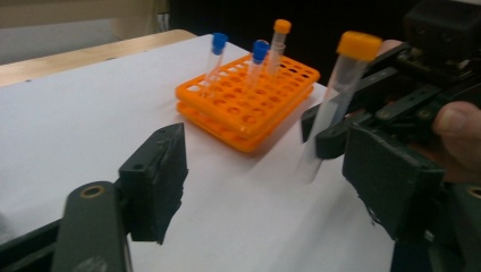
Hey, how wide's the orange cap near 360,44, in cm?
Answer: Approximately 2.0 centimeters.
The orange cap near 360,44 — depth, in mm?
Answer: Around 132 millimeters.
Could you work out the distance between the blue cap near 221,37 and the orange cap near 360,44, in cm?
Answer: It comes to 17.2 centimeters.
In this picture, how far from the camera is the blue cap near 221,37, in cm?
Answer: It's about 26.9 centimeters away.
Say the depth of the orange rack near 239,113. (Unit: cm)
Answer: Estimated at 29.9 centimeters.
